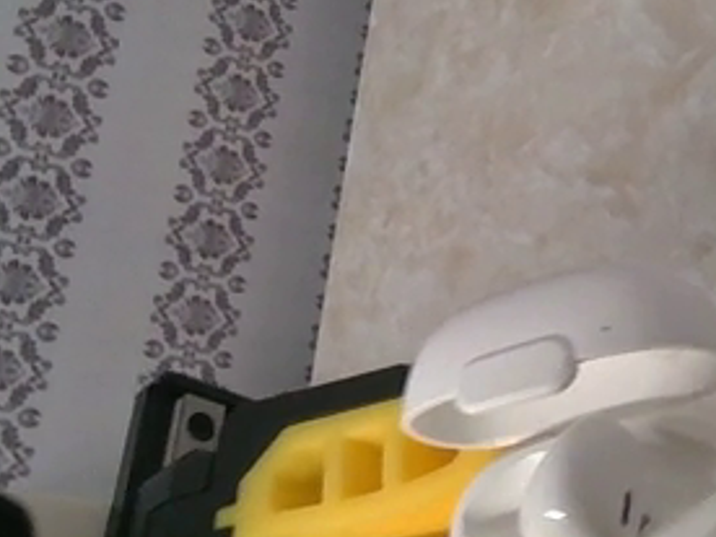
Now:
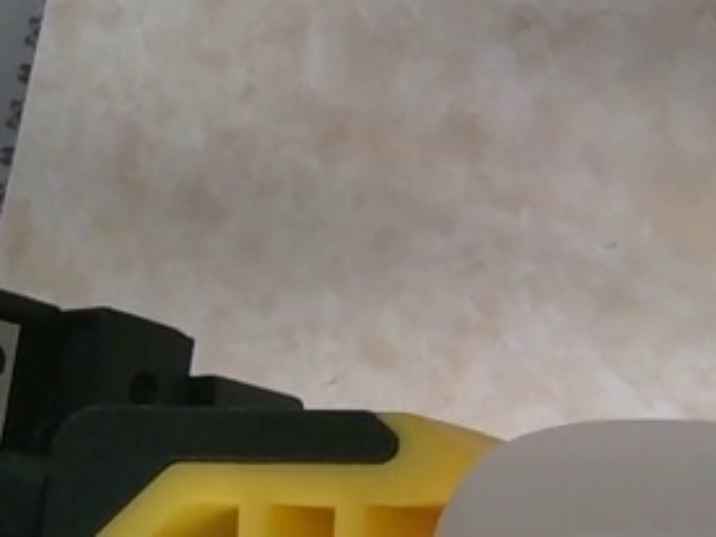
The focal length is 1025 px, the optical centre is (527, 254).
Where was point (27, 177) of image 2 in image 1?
hidden
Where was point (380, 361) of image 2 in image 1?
out of view
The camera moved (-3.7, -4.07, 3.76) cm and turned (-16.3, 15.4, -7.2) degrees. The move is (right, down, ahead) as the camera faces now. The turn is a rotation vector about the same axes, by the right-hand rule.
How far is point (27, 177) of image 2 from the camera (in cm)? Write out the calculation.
Match in image 1: hidden, so can't triangulate
Depth by eye ≈ 64.5 cm
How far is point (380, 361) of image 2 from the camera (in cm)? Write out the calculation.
Match in image 1: out of view, so can't triangulate
Depth by eye ≈ 48.2 cm
